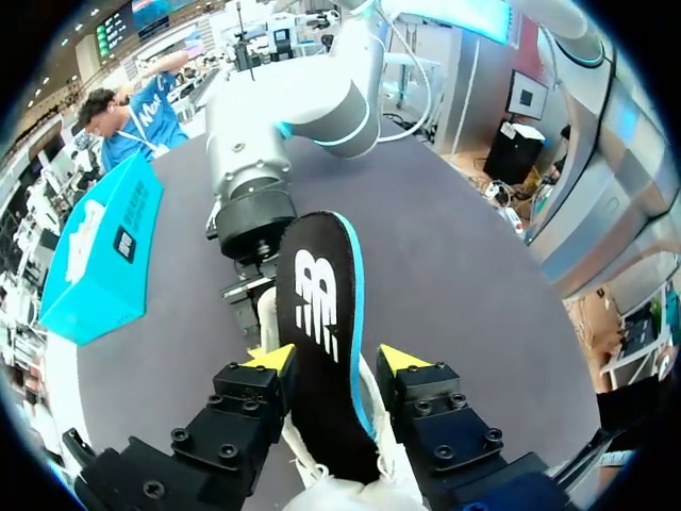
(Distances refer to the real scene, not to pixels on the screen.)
What is the Euclidean distance between the spot at pixel (353,88) and the spot at pixel (377,214)?

Somewhere around 190mm.

Distance of the spot at pixel (377,214) from the lens?

I'd estimate 339mm.

At what distance from the camera does the spot at pixel (353,88) appear?

Its depth is about 208mm.

Who's closer to the camera, the spot at pixel (517,184) or the spot at pixel (266,145)?

The nearer one is the spot at pixel (266,145).

Q: distance between the spot at pixel (275,145) and the spot at pixel (301,246)?

approx 150mm

Please report the distance between the lens and the spot at pixel (275,145).

About 214mm from the camera.

